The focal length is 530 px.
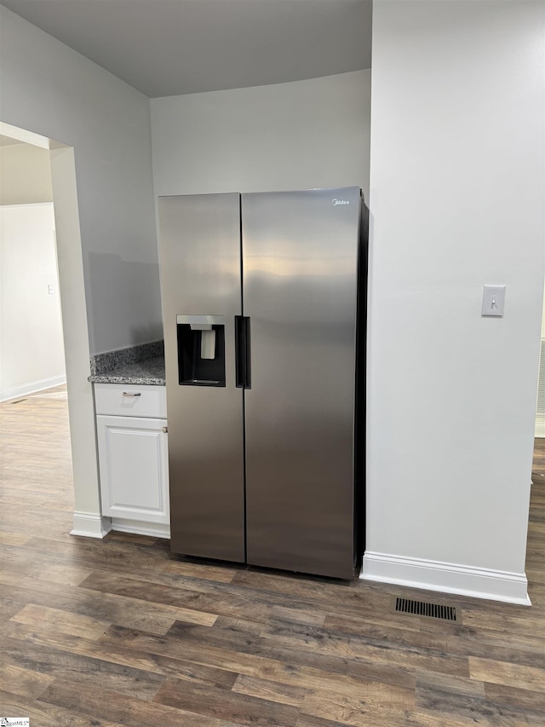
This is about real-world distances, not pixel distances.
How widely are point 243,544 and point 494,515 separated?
115 cm

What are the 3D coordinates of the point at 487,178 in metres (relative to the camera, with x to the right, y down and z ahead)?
(0.87, -0.75, 2.13)

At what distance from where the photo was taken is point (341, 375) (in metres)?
2.28

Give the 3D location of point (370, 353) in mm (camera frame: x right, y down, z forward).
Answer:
(438, -46, 2371)

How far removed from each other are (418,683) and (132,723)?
3.16 feet

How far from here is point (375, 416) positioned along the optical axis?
2.40 metres

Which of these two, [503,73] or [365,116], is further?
[365,116]

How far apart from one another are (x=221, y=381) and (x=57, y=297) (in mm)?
5109

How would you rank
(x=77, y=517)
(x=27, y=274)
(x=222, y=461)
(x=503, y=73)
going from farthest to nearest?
(x=27, y=274) > (x=77, y=517) > (x=222, y=461) > (x=503, y=73)

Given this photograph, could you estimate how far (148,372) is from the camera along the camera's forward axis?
2.90 metres

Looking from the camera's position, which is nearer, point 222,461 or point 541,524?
point 222,461

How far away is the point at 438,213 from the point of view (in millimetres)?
2203

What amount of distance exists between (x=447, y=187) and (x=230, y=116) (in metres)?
1.62

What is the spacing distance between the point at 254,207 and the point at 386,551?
1.67m

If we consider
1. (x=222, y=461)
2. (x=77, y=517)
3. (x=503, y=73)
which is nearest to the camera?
(x=503, y=73)

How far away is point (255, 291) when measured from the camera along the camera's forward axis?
233 cm

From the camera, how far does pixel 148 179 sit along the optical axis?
334 cm

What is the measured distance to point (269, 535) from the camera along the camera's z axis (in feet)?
8.14

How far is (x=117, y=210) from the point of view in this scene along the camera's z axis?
303 centimetres

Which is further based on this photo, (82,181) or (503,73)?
(82,181)

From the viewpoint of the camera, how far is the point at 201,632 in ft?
6.90

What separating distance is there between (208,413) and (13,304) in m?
4.73

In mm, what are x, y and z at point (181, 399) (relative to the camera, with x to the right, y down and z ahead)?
(-434, 171, 2525)
